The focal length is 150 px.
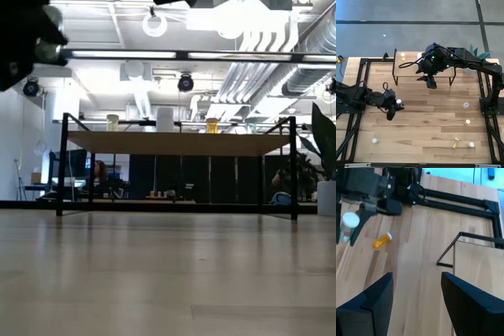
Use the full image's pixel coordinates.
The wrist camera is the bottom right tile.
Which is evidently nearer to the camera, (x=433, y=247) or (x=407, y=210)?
(x=433, y=247)

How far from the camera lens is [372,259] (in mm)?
449

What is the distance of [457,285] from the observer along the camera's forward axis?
0.277ft

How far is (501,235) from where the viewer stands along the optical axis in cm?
56.0

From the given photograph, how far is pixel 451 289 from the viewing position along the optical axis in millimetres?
89

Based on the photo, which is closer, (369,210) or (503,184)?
(369,210)

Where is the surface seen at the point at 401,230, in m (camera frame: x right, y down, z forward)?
(-0.064, -0.074, 0.513)

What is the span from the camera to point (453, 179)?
26.44 inches

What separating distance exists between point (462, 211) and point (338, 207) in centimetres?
47.0

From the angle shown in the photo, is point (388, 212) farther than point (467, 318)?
Yes

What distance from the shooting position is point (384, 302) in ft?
0.243

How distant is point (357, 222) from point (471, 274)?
0.243 meters

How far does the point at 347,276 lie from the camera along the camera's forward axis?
41.2cm

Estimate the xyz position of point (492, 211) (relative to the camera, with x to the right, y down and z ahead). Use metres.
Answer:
(0.274, -0.154, 0.602)

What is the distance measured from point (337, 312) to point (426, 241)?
0.483 m

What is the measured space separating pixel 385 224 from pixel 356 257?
0.147 meters

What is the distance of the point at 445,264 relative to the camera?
48.6cm
